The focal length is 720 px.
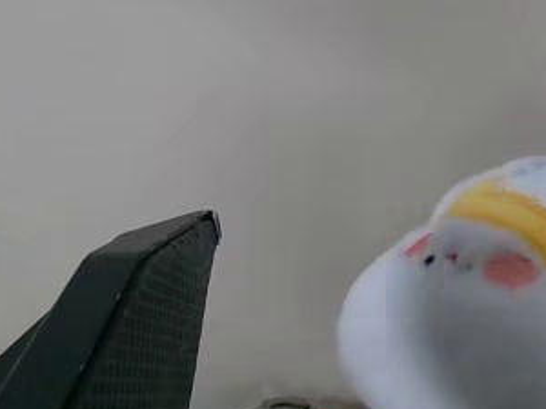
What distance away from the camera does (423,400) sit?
13.9 centimetres

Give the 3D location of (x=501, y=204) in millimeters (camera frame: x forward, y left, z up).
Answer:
(150, -49, 0)

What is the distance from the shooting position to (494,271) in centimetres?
13.8

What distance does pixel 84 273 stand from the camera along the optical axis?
0.263 ft

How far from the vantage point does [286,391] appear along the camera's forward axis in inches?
7.54

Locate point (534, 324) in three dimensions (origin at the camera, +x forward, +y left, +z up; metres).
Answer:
(0.132, -0.049, -0.023)

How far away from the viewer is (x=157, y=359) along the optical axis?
0.275ft

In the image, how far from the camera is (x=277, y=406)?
19.1cm

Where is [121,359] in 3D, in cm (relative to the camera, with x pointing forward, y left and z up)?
(7.4, 1.5, -1.5)

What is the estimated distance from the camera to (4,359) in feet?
0.235

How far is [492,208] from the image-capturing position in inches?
5.92

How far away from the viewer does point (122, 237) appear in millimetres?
93
